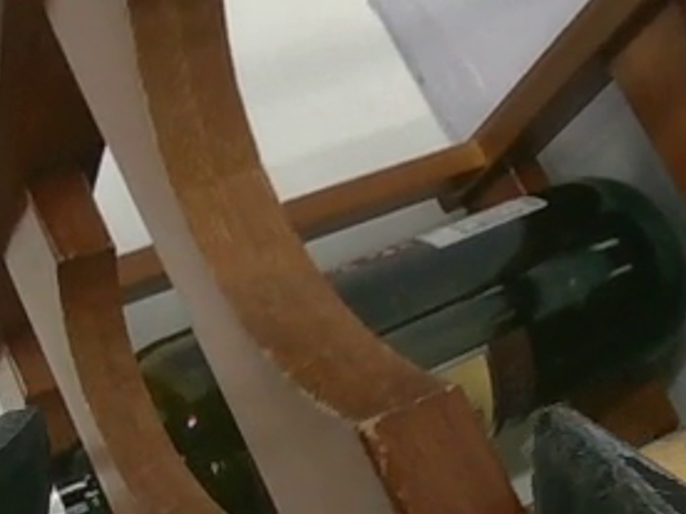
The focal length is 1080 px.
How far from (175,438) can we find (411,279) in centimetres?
9.4

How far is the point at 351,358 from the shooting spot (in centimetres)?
13.7

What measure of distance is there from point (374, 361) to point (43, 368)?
8.91 inches

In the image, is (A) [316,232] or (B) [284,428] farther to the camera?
(A) [316,232]

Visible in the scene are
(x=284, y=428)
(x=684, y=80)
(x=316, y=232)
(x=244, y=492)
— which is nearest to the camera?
(x=284, y=428)

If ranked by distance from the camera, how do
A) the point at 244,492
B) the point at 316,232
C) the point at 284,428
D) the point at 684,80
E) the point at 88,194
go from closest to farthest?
the point at 284,428, the point at 88,194, the point at 244,492, the point at 684,80, the point at 316,232

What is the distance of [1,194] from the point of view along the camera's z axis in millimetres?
245

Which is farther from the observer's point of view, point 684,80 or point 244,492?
point 684,80

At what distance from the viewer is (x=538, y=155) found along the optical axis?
0.419 meters

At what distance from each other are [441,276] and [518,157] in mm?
87

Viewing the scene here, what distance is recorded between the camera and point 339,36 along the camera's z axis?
0.480 metres

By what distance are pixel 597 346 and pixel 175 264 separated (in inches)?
9.46

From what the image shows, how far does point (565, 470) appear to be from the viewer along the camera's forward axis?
12.7 cm

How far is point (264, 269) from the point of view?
5.78 inches

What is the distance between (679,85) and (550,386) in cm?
10.6

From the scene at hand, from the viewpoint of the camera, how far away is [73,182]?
0.814 feet

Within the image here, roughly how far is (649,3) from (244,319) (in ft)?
0.810

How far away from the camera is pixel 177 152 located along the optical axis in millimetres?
150

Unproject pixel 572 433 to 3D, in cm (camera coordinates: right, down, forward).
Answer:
(2.8, 2.1, 13.0)

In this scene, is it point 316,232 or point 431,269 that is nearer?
point 431,269

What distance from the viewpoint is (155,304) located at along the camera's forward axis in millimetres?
357

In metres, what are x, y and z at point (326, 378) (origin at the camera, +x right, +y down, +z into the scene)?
(-0.002, 0.015, 0.134)

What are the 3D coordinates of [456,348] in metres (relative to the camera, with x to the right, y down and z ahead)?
(0.036, 0.030, 0.343)
